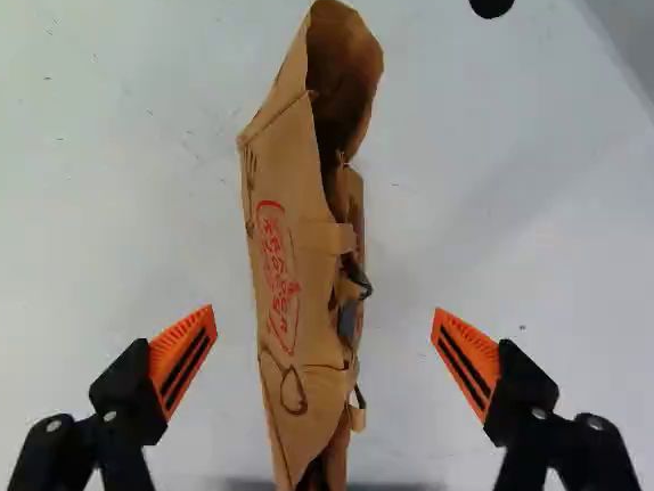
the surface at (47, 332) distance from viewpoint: 51.0 centimetres.
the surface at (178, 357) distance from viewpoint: 13.1 centimetres.
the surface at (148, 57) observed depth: 42.5 centimetres.
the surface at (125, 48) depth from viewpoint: 42.2 centimetres.
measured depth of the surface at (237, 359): 51.9 centimetres.
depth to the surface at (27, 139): 44.7 centimetres.
